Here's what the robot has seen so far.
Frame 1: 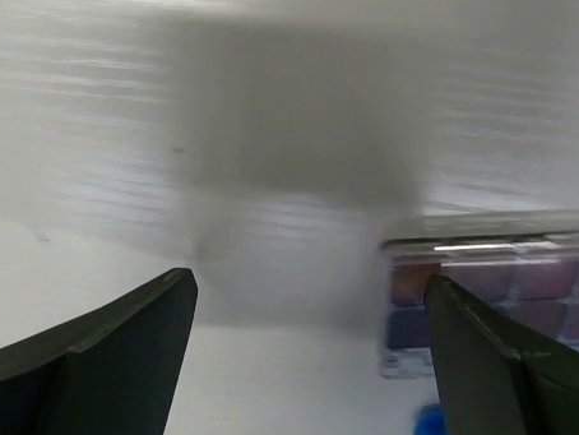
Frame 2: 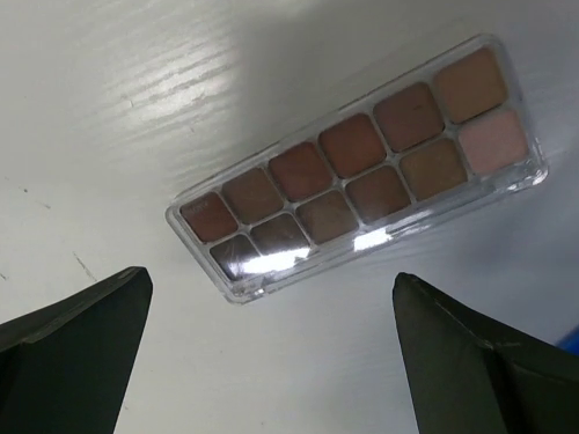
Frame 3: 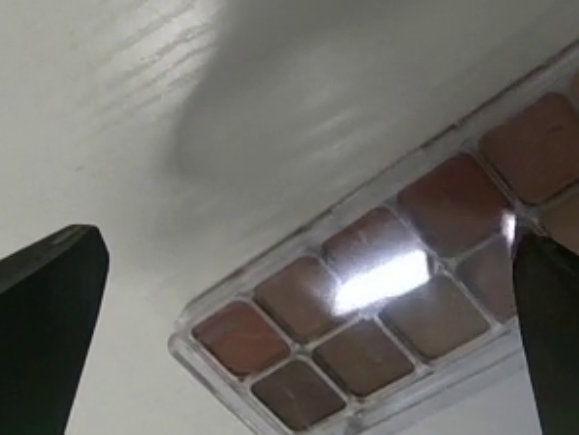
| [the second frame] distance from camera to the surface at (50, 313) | 10.1 cm |
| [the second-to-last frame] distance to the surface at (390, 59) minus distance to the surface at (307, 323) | -5.5 cm |
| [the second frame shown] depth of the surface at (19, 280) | 21.5 cm |
